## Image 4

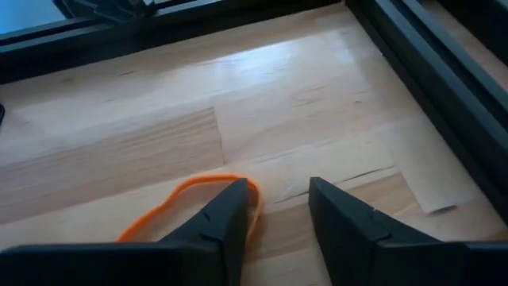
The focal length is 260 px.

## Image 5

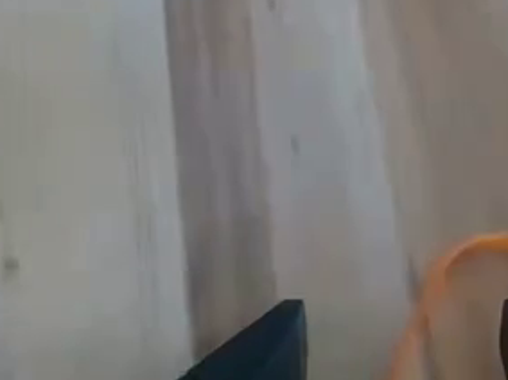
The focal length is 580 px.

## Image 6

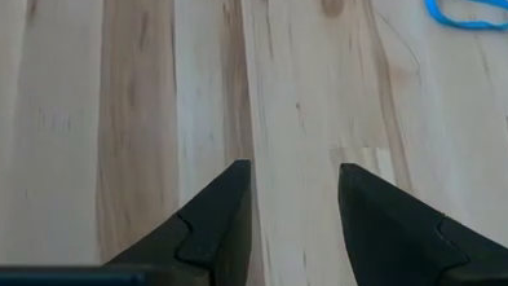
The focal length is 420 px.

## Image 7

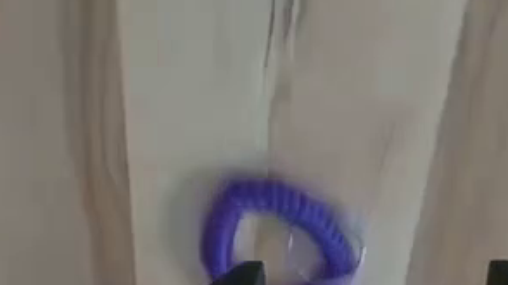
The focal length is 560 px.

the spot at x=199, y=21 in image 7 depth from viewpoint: 15 cm
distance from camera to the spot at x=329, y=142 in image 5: 13 cm
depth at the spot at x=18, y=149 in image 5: 12 cm
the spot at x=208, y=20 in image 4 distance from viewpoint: 16 cm
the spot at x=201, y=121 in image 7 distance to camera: 16 cm
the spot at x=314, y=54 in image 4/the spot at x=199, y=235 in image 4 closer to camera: The spot at x=199, y=235 in image 4
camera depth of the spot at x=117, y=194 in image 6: 23 cm
